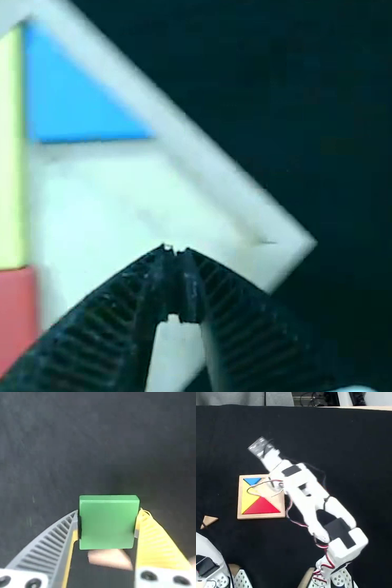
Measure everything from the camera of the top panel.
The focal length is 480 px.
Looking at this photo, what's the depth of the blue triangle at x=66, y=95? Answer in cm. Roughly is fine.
Roughly 15 cm.
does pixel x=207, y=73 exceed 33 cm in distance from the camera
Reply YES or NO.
NO
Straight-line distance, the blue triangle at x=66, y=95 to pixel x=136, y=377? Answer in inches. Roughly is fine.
It comes to 3 in.
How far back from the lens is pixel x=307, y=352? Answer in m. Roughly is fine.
0.09 m.
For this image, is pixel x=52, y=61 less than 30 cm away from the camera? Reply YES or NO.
YES
